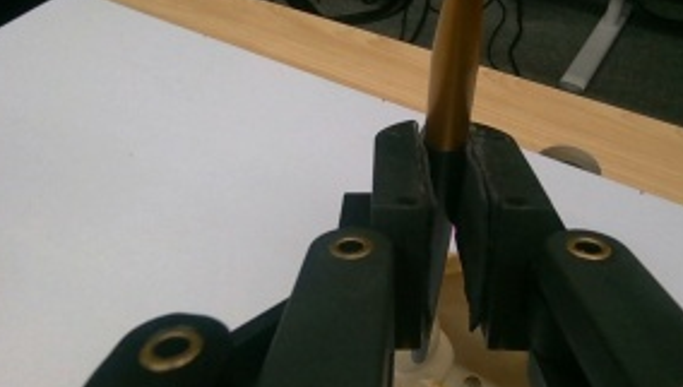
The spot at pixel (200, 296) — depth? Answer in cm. 32.6 cm.
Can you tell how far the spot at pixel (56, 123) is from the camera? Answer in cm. 44.4 cm.
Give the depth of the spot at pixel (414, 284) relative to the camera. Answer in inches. 3.2 in.
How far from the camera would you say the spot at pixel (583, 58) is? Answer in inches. 56.5 in.
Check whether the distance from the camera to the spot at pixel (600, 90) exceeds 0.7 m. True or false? True.
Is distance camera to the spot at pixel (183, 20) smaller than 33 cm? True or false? False.
